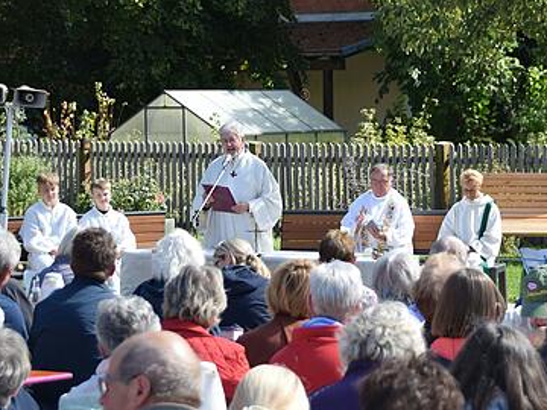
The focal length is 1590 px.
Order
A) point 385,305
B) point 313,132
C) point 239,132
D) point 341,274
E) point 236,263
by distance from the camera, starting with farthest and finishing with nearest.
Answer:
1. point 313,132
2. point 239,132
3. point 236,263
4. point 341,274
5. point 385,305

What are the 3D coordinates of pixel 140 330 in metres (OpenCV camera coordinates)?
(-0.49, 0.46, 5.90)

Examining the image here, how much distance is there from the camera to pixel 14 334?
5.33 m

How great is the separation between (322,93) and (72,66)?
20.3 feet

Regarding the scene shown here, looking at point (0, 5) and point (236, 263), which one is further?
point (0, 5)

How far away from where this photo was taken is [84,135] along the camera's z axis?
1000 inches

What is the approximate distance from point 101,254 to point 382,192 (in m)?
6.28

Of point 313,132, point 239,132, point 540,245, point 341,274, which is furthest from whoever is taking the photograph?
point 313,132

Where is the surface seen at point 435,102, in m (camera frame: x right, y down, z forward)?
(2.95, -1.87, 28.99)

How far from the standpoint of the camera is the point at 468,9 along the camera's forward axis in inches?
635

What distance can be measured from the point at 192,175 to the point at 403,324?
17424 millimetres

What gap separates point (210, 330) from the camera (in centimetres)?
704

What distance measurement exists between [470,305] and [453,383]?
189 cm

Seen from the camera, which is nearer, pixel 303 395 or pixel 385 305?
pixel 303 395

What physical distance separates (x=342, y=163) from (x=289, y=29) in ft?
41.3

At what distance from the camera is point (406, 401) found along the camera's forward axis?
4024 millimetres

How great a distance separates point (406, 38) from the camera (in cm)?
1772

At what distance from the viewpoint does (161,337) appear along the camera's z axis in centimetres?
458

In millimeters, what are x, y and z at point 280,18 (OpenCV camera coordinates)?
(151, -4019, 34497)

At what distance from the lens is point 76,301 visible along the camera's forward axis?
25.6ft

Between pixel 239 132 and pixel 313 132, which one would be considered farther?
pixel 313 132

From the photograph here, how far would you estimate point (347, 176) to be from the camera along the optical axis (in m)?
22.0

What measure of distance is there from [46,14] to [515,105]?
1091cm
